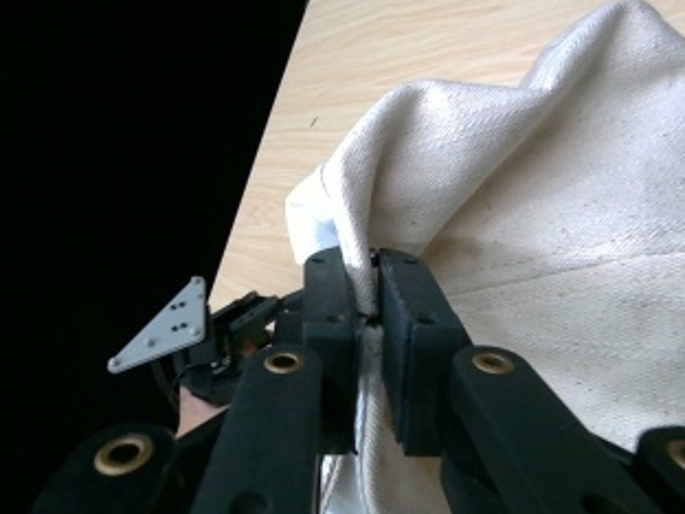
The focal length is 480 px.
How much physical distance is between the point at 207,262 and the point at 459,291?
4.084ft

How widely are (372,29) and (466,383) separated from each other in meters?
0.593

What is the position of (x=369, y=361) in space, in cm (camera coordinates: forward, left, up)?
(9.5, -0.5, -2.1)

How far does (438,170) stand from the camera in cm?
13.4

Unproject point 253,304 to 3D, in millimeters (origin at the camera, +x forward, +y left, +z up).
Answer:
(417, 79, -41)

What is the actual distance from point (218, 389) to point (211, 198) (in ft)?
3.424

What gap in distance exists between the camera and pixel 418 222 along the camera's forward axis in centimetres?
14.5

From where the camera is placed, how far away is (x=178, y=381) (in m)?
0.353

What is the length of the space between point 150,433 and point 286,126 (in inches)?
24.77

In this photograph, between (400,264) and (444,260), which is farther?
(444,260)

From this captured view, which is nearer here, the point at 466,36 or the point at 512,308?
the point at 512,308

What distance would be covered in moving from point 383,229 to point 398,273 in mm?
50

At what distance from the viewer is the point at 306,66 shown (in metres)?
0.660

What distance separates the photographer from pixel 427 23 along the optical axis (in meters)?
0.520

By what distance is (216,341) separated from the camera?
385 millimetres

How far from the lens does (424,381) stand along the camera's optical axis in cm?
8.0

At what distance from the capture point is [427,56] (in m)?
0.506

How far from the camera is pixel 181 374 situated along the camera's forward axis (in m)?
0.351

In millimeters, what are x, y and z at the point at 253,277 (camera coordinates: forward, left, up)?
(612, 115, -27)

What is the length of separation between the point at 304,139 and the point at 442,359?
568 millimetres

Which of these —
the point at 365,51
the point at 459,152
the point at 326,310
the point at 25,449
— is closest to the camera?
the point at 326,310

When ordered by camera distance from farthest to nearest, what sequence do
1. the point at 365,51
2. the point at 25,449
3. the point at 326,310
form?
the point at 25,449
the point at 365,51
the point at 326,310

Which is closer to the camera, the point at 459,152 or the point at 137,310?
the point at 459,152
